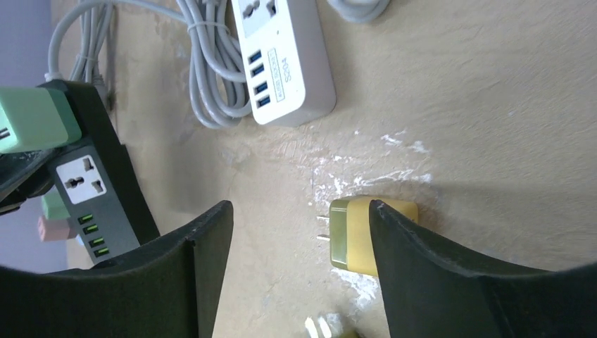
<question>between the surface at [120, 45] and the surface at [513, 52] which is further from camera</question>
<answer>The surface at [120, 45].</answer>
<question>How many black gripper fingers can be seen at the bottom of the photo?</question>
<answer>There are two black gripper fingers.</answer>
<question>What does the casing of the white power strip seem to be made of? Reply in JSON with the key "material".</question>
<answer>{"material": "plastic"}</answer>
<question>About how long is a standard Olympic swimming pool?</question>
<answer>50 metres</answer>
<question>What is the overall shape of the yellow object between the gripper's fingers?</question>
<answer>Roughly a cube</answer>
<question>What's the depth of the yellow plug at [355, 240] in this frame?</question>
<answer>Roughly 0.168 m.</answer>
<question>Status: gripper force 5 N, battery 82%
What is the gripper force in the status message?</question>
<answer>5 N</answer>
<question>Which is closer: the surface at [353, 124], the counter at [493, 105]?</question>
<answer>The counter at [493, 105].</answer>
